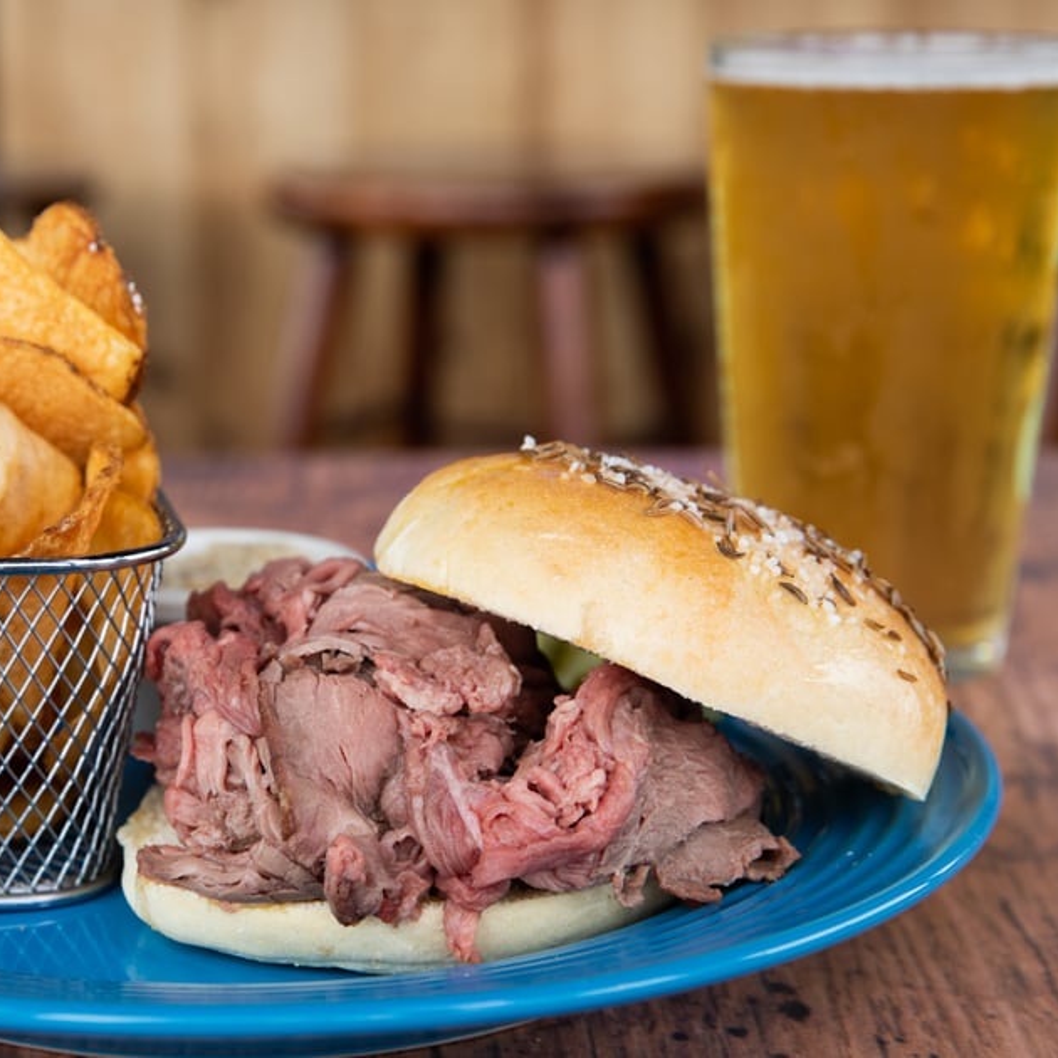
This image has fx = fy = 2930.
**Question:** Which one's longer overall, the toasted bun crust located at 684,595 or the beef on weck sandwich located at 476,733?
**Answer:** The beef on weck sandwich

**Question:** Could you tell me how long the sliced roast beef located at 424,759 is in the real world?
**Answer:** 4.3 inches

